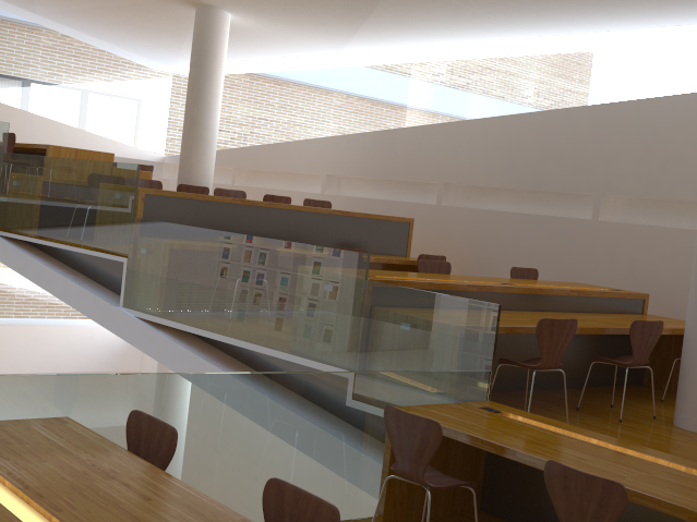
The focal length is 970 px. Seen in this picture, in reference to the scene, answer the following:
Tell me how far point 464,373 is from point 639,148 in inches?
180

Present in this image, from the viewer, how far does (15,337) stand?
49.0 ft

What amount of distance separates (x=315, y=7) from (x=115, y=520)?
27.8ft

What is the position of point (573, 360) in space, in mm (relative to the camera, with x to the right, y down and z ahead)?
(1776, 784, 7592)

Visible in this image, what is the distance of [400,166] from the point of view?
1159cm

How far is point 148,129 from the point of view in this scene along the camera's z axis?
16.2m

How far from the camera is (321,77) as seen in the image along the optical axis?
13113mm

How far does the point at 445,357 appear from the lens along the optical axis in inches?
224

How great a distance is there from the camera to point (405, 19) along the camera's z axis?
10.3m

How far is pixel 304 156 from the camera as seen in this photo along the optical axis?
13098 mm

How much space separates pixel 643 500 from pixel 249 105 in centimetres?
1148

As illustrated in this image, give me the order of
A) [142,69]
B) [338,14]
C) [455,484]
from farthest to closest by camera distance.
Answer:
[142,69], [338,14], [455,484]

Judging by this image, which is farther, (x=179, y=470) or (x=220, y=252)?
(x=220, y=252)

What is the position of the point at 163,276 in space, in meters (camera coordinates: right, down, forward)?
(-1.49, 0.12, 7.86)

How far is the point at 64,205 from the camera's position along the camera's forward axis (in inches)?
357

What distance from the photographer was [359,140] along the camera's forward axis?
1222 cm

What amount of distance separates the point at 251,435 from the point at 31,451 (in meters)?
1.30

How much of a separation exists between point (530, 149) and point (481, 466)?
534 cm

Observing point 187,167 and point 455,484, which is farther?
point 187,167

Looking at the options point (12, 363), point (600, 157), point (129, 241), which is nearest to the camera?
point (129, 241)

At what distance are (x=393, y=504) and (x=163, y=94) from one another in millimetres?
12437

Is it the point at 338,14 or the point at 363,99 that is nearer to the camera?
the point at 338,14

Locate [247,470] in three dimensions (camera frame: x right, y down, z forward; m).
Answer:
(-0.48, 0.98, 4.59)
